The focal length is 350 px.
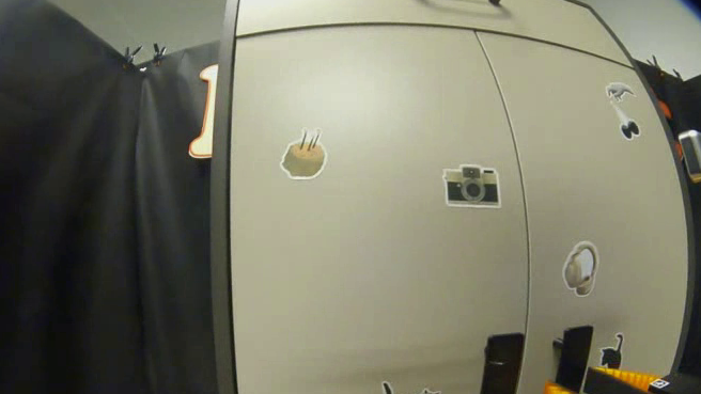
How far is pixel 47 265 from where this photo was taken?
0.398m

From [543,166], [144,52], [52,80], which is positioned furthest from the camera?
[144,52]

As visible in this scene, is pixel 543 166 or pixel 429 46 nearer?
pixel 543 166

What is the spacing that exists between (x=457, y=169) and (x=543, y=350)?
19.1 centimetres

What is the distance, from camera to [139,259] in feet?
2.200

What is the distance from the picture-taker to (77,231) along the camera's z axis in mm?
496

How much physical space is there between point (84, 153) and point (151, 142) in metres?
0.212

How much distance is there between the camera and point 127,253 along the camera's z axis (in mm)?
634

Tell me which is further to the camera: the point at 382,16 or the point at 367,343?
the point at 382,16

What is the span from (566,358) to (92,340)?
0.746 m

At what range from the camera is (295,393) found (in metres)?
0.232

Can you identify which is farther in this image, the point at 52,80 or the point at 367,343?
the point at 52,80

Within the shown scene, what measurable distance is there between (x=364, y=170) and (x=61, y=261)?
55.8cm

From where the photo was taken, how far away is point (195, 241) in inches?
26.70

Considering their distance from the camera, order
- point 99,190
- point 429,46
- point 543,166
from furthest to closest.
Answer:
1. point 99,190
2. point 429,46
3. point 543,166

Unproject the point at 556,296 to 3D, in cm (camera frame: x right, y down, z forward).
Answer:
(18.2, 8.4, 24.7)

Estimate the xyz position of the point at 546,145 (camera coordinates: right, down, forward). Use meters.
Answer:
(0.180, -0.061, 0.275)

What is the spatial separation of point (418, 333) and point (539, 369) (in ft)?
0.416

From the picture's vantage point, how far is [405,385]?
0.768 feet

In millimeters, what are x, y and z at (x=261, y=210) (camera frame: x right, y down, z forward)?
(-71, 12, 266)

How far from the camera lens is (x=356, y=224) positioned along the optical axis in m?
0.262

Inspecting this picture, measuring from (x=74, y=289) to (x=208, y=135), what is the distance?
46.9 centimetres

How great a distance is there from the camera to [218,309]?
0.804 ft
